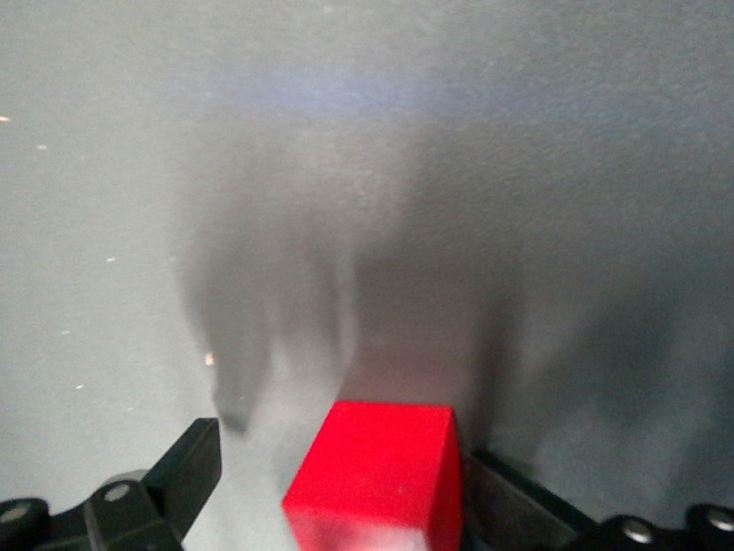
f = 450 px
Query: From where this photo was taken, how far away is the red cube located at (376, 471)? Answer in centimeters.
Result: That's 10.5 cm.
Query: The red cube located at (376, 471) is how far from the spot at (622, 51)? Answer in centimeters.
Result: approx 9.8 cm
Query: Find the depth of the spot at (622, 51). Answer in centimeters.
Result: Maybe 7.4 cm.
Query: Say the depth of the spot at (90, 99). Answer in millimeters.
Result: Close to 108 mm.
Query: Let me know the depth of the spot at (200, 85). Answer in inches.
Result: Roughly 3.9 in.
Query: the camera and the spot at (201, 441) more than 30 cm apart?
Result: Nope.
